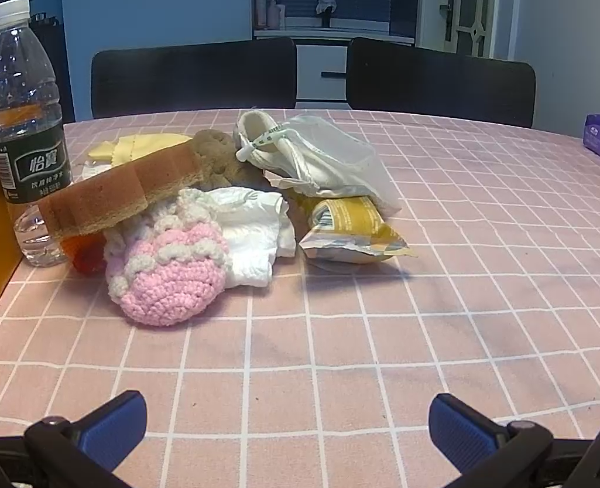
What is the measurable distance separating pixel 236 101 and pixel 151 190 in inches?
21.46

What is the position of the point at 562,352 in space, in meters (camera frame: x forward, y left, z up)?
(0.263, -0.187, -0.072)

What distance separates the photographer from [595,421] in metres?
0.210

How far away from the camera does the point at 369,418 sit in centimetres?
22.2

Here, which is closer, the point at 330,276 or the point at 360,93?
the point at 330,276

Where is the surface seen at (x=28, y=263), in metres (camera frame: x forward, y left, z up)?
(0.343, 0.245, -0.012)

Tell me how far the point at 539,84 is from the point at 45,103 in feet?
3.855

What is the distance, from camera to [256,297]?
12.12 inches

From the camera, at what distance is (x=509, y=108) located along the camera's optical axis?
2.653 feet

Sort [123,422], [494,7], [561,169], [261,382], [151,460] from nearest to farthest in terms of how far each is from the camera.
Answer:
[123,422] → [151,460] → [261,382] → [561,169] → [494,7]

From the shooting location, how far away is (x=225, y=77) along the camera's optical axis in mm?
779

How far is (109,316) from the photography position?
0.941 ft

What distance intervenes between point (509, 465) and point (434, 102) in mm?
846

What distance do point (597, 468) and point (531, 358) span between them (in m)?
0.229

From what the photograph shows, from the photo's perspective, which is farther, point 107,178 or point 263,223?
point 263,223

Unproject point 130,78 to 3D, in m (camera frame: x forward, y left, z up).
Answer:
(0.765, 0.323, 0.329)

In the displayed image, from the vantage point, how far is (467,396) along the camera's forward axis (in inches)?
9.19

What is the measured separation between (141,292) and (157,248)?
3.3cm

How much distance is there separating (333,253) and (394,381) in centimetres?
10.3

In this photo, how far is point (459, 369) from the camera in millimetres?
252

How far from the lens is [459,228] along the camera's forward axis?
39.9 cm

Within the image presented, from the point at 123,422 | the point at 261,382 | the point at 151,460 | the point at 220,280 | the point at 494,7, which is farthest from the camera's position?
the point at 494,7

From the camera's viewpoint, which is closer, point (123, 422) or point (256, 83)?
point (123, 422)
